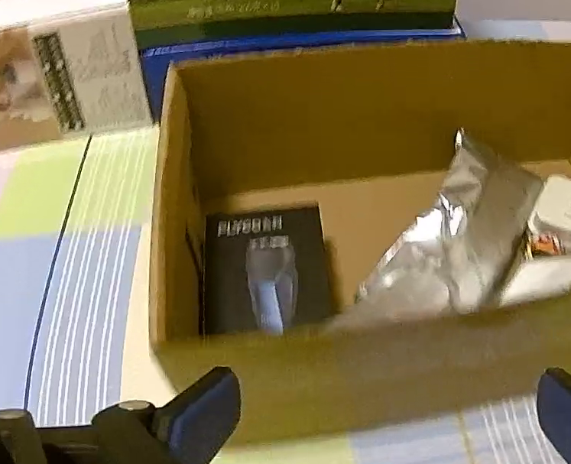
[INFO] lens-to-spot at pixel (54, 253) distance: 44.0 cm
[INFO] depth reading for the black shaver box: 36.1 cm
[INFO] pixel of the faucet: No faucet in view
[INFO] distance camera to the spot at pixel (516, 69): 39.0 cm
[INFO] camera depth of the white product box: 46.3 cm
[INFO] the open cardboard box seen at (445, 366) depth from viewpoint: 27.3 cm
[INFO] pixel of the silver foil pouch: (452, 235)
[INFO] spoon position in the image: Spoon not found
